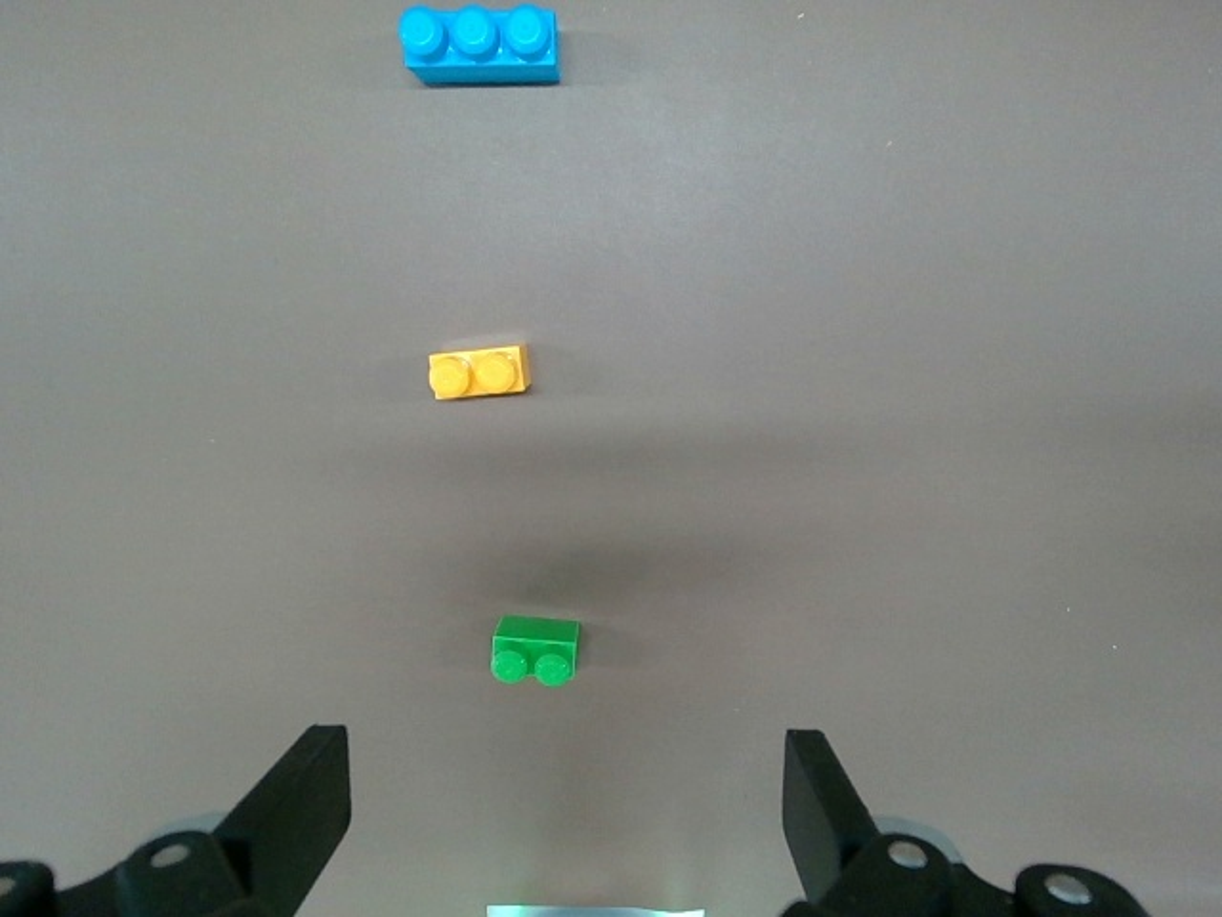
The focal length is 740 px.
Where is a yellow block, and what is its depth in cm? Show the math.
Location: (499, 371)
Opposite edges: (429, 379), (528, 367)
Size in pixels = √((528 - 429)² + (379 - 367)²) = 100 px
Actual size ≈ 6.8 cm
Depth = focal length · actual size / size in pixels = 740 · 6.8 / 100 = 50.3 cm
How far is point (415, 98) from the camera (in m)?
0.49
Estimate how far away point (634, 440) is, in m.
0.56
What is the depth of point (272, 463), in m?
0.56
